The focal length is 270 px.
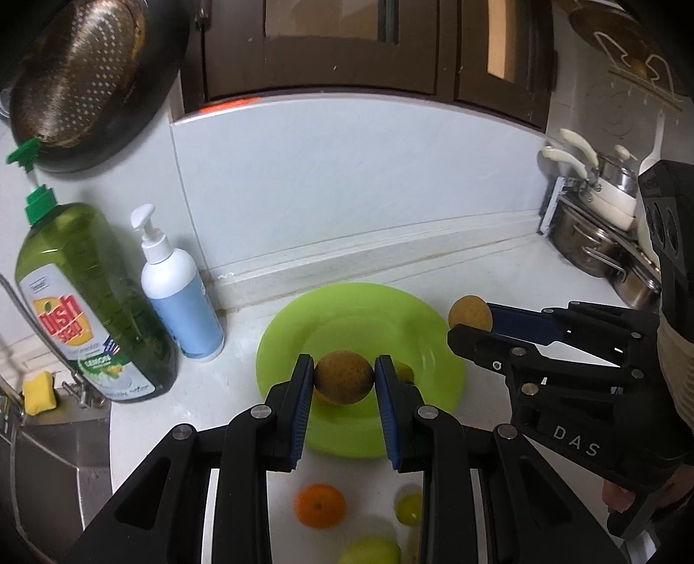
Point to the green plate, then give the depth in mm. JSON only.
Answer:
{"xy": [355, 313], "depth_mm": 333}

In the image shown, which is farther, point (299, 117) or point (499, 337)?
point (299, 117)

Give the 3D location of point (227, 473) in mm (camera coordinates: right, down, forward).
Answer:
(-28, 43, 49)

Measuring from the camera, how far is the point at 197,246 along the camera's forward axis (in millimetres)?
284

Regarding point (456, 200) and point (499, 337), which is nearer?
point (499, 337)

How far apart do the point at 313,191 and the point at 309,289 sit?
0.458 feet

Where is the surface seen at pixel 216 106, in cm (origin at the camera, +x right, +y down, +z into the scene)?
(-14.7, -21.7, 22.3)

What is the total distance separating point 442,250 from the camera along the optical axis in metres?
0.44

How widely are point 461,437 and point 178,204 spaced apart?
1.025 feet

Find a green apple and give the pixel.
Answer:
[368, 552]

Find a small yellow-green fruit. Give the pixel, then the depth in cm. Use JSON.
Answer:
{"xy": [409, 507], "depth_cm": 15.5}

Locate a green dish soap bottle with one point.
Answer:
(86, 304)

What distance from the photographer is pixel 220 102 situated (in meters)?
0.23

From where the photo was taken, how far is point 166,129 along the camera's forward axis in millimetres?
183

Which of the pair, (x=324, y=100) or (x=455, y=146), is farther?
(x=455, y=146)

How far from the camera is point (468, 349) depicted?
5.13 inches

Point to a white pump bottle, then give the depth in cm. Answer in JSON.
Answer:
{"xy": [179, 295], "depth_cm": 21.1}

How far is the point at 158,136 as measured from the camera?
18.4cm

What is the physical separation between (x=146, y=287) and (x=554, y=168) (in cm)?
80.0

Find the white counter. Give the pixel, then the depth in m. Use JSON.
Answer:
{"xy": [512, 277], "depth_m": 0.408}

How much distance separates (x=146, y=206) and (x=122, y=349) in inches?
5.17

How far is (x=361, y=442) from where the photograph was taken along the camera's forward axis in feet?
0.68

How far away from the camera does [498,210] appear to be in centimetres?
45.9
